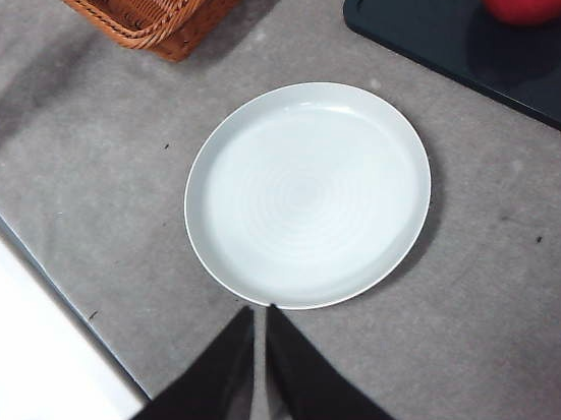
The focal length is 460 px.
How broad is the white round plate seen at (306,200)? Give it in millimeters.
Answer:
Around 184 mm, I'd say.
Work out whether the white round plate seen at (306,200) or the brown wicker basket seen at (139,10) is the more distant one.
Answer:
It would be the brown wicker basket.
Find the distance between the brown wicker basket seen at (139,10) and the white round plate seen at (306,200). Give it in millimeters.
Answer:
Somewhere around 292 mm.
